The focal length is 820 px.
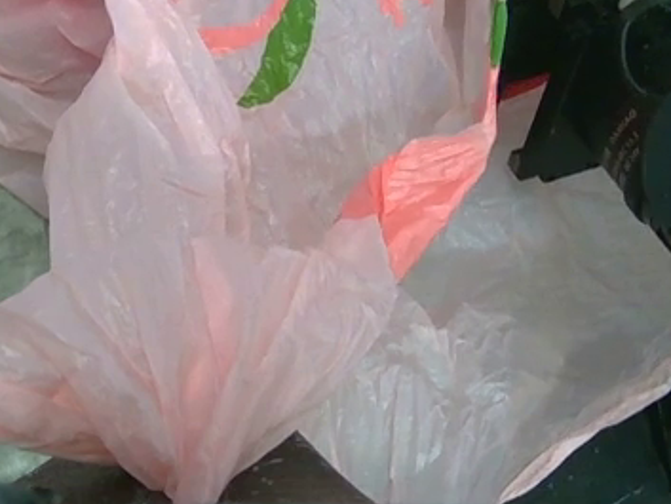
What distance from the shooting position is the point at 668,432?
0.476 metres

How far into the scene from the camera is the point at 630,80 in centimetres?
25.4

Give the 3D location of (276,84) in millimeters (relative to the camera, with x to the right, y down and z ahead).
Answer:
(-15, -41, 203)

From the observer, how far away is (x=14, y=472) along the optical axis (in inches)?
10.81

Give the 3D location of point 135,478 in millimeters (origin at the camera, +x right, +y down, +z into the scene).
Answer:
(-21, 23, 82)

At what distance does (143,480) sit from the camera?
82 millimetres

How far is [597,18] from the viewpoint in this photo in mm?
258

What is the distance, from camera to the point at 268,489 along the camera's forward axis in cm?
7.9

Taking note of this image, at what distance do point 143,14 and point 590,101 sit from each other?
0.555 ft

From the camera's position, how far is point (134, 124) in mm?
135

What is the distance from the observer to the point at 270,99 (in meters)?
0.201

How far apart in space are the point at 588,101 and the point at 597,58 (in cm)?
1.4

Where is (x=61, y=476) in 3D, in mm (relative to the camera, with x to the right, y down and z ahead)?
(-28, 23, 81)

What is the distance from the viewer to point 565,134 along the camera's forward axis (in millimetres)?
284

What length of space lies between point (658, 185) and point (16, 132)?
0.189 m
